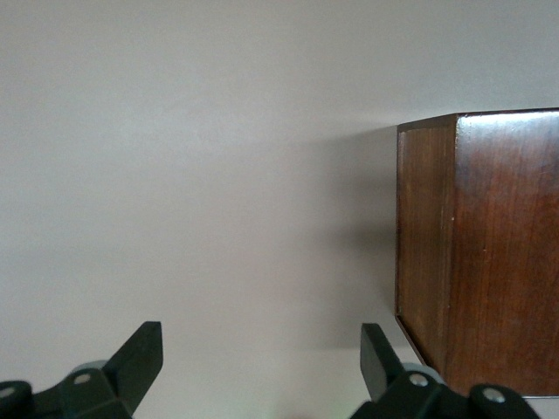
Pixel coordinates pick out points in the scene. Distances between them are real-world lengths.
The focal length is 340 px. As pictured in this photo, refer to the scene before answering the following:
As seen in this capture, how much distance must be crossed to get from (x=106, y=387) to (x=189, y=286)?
546mm

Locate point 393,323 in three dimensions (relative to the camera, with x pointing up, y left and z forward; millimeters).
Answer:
(-205, -207, 629)

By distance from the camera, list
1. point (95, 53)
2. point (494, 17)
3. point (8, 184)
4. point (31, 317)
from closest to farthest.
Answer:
1. point (494, 17)
2. point (95, 53)
3. point (8, 184)
4. point (31, 317)

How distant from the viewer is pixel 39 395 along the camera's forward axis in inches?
4.16

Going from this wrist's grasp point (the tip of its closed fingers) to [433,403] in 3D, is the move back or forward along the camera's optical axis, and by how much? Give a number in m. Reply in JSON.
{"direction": "back", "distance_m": 0.066}

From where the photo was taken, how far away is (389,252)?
1.977 feet

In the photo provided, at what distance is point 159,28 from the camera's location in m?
0.548

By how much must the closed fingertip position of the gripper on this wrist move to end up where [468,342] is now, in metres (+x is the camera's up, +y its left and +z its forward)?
(-0.092, -0.233, 0.236)

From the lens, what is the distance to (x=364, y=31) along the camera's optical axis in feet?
1.759

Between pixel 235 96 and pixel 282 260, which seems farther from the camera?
pixel 282 260

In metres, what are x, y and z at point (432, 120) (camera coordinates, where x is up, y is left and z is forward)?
(0.115, -0.186, 0.416)

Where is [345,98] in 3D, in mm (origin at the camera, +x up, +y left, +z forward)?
(190, -104, 557)

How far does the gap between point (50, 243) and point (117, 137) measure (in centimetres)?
24.1

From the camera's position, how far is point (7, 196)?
2.006ft

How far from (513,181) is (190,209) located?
1.569ft

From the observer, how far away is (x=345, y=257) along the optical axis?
23.95 inches

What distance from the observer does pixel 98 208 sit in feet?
2.000

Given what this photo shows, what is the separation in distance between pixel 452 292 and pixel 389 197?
229mm

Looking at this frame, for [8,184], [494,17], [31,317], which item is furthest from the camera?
[31,317]

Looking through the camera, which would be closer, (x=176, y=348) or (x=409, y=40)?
(x=409, y=40)

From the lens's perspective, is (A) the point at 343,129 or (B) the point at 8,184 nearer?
(A) the point at 343,129

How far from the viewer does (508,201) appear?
0.367 metres

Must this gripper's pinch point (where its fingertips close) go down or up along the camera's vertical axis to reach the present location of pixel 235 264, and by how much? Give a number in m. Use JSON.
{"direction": "down", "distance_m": 0.032}

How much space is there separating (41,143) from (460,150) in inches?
25.97

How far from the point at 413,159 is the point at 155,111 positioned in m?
0.428

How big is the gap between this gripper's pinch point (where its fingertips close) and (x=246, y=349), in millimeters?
531

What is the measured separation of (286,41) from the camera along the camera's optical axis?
54.4cm
